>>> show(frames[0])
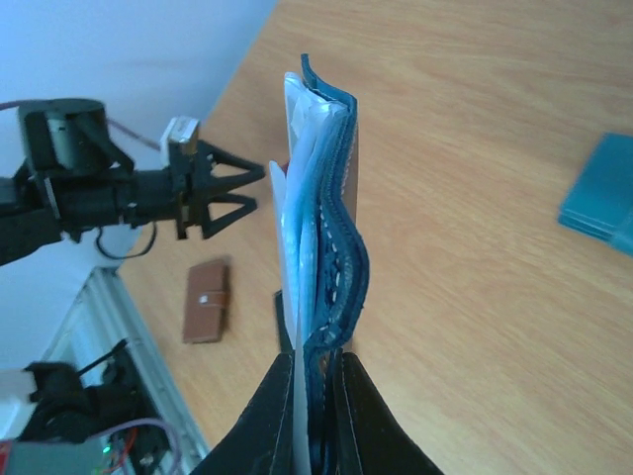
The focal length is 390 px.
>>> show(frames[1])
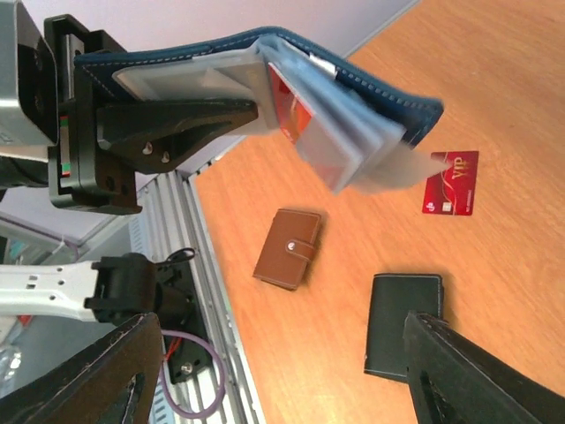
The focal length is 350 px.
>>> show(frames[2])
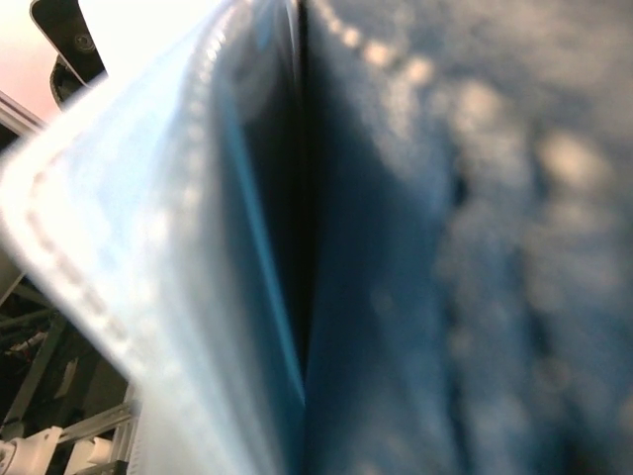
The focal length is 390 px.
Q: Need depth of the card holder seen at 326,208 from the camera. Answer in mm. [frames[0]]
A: 87mm
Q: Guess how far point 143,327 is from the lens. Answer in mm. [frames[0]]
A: 616mm
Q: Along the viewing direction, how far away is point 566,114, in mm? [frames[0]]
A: 328mm
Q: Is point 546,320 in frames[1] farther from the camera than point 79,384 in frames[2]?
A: No
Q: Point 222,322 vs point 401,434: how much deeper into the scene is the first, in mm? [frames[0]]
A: 450mm
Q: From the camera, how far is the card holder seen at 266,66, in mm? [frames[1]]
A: 148mm
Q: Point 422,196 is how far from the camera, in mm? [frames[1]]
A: 420mm
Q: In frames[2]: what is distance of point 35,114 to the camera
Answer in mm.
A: 637mm
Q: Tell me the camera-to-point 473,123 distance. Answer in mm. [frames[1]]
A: 426mm
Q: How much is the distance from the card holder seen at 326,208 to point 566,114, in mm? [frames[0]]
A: 336mm
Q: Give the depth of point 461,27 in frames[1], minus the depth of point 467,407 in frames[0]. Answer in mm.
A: 185mm
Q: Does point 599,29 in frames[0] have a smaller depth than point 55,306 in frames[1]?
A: Yes
